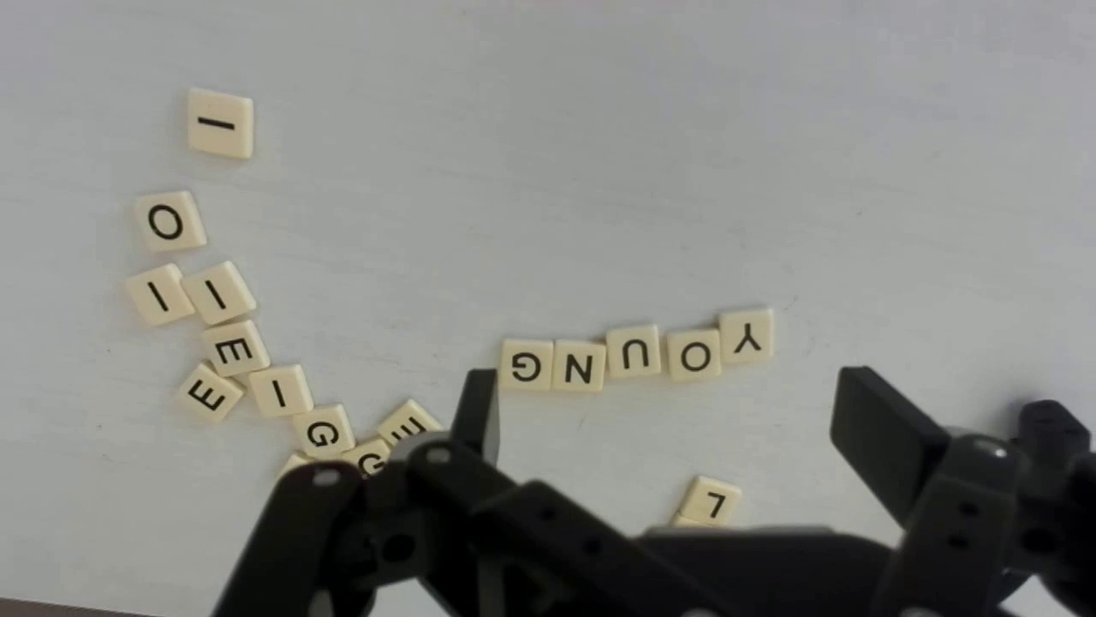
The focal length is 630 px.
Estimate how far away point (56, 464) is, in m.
0.246
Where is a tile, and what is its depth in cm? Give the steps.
Position in the image: (154, 288)
Endpoints: (149, 270), (168, 321)
Apparent size = sqrt((168 - 149)^2 + (321 - 270)^2) = 54 px
Physical size: about 1.9 cm
Depth = focal length * physical size / apparent size = 630 * 1.9 / 54 = 22.2 cm
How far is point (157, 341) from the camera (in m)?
0.226
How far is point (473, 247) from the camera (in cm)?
21.4
